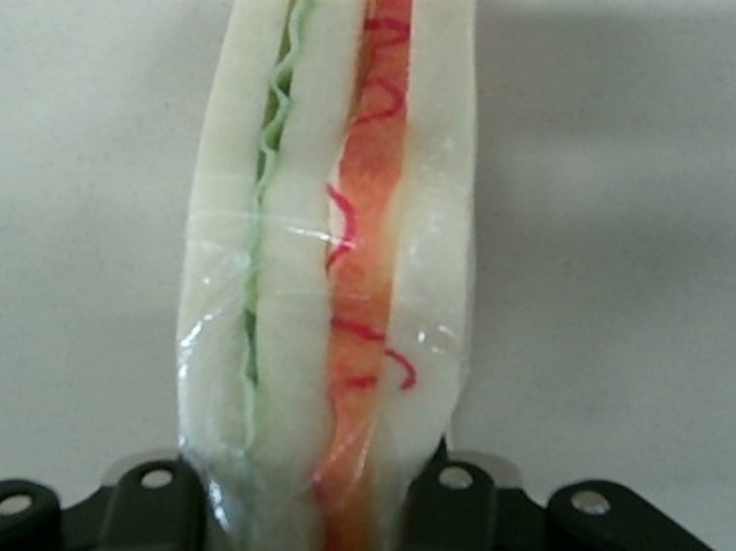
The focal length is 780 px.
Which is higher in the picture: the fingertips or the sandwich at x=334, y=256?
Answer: the sandwich at x=334, y=256
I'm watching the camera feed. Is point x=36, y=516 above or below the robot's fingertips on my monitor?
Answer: below
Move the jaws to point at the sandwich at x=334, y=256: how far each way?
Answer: 3 mm to the right and 43 mm up
